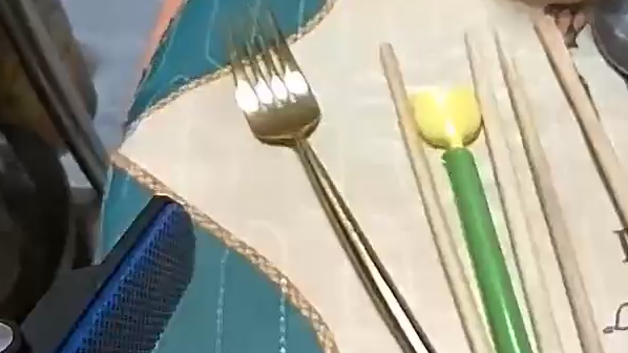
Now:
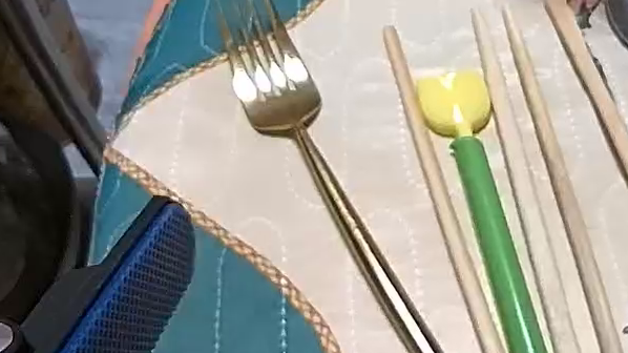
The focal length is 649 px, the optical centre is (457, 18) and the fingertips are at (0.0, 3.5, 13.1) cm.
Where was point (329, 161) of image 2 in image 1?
[328, 170]
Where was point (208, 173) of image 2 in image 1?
[212, 179]
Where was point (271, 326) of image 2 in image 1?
[271, 323]
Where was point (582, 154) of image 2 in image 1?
[567, 167]
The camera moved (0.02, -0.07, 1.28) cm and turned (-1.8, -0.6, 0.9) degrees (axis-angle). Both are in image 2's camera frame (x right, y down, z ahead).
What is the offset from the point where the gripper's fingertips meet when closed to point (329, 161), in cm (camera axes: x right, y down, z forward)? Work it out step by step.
Match in image 1: (328, 170)
Lens distortion: small
With the camera's turn undone = (328, 170) rotated by (1.8, 0.6, -0.9) degrees = (338, 150)
Parallax in y = 150 - 161 = -11 px
Pixels from centre = 150 - 18 = 132 px
Depth = (focal length × move down - pixels from centre × move ahead) / parallax = (649 × (-0.07) - 132 × 1.28) / (-11) = (-45.43 - 168.96) / (-11) = -214.39 / (-11) = 19.5 cm
Right of the camera ≈ -4.0 cm
Down from the camera ≈ 4.4 cm
From the fingertips = (right, down, depth) - fingertips = (-4.0, 4.4, 19.5) - (0.0, 3.5, 13.1) = (-4.0, 0.9, 6.4) cm
Would the fingertips close on that exact spot? no
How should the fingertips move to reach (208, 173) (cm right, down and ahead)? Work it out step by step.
Match in image 1: (212, 179)
Lens distortion: large, but it has little effect on this depth
With the camera's turn undone = (212, 179) rotated by (1.8, 0.6, -0.9) degrees = (224, 161)
Parallax in x = 224 - 208 = 16 px
Pixels from centre = 224 - 457 = -233 px
Depth = (focal length × move right - pixels from centre × move ahead) / parallax = (649 × 0.02 - (-233) × 1.28) / 16 = (12.98 - (-298.24)) / 16 = 311.22 / 16 = 19.5 cm
Right of the camera ≈ -8.0 cm
Down from the camera ≈ 5.0 cm
From the fingertips = (right, down, depth) - fingertips = (-8.0, 5.0, 19.5) - (0.0, 3.5, 13.1) = (-8.0, 1.5, 6.4) cm
Would the fingertips close on that exact spot? no
